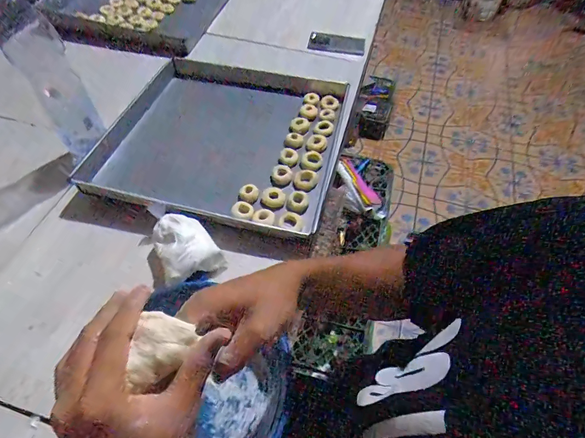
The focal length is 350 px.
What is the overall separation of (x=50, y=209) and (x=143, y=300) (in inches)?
21.29

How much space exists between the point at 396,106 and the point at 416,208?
0.68 meters

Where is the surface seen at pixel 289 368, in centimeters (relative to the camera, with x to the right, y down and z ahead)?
(-0.4, 17.6, 41.3)

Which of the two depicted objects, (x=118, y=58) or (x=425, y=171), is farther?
(x=425, y=171)

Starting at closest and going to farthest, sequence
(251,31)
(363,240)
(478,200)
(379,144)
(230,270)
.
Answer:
(230,270), (363,240), (251,31), (478,200), (379,144)

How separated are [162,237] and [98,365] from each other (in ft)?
1.25

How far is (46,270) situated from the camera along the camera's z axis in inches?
24.90

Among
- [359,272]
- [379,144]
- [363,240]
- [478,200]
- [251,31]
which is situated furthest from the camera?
[379,144]

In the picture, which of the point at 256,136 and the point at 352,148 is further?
the point at 352,148

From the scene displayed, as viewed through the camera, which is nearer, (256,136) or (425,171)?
(256,136)

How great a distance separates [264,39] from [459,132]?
6.030 feet

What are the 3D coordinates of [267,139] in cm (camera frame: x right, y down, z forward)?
(-7.5, -23.5, 103.3)

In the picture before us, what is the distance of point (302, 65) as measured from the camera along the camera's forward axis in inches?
44.08

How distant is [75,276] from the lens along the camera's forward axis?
0.63 m

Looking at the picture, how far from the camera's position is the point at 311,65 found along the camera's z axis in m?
1.10

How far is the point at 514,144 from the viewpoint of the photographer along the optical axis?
2456mm

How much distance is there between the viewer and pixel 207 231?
64.4cm

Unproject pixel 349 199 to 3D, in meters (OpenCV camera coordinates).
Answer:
(0.147, -0.052, 0.909)

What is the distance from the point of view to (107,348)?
24.0 centimetres

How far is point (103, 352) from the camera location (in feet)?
0.78

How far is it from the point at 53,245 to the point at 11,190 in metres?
0.16

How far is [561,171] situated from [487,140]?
474 mm

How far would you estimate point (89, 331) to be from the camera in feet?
0.83
